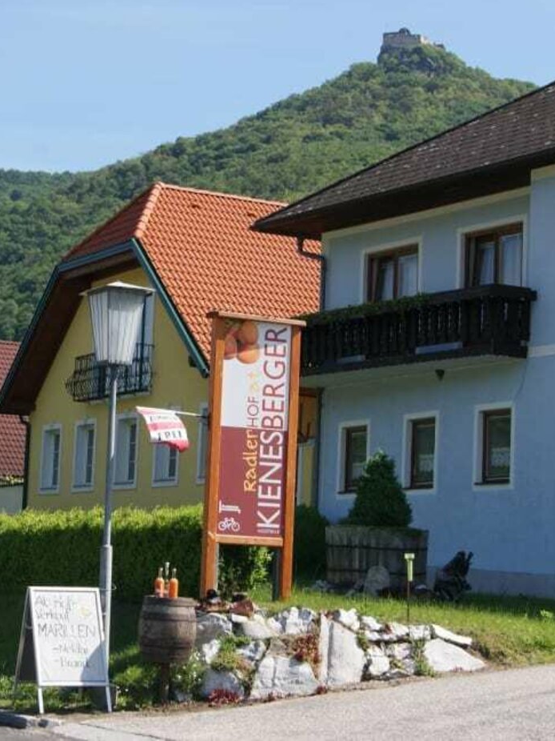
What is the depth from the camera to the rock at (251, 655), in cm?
1843.8
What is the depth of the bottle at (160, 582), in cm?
1850.0
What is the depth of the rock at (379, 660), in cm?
1876.6
